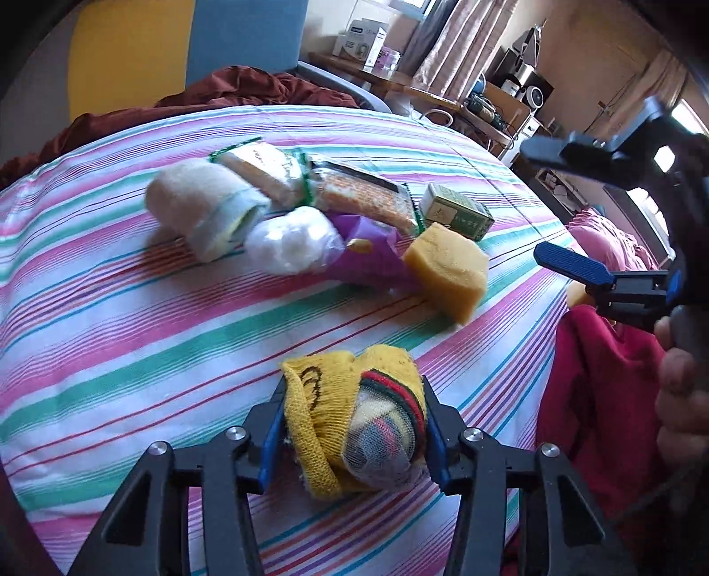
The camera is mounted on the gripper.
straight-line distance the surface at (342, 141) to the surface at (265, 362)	29.0 cm
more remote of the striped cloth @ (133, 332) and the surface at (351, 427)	the striped cloth @ (133, 332)
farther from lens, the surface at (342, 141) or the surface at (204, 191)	the surface at (342, 141)
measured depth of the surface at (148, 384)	10.0 cm
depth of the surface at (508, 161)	171.5 cm
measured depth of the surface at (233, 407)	11.1 cm
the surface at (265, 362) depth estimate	12.8 cm
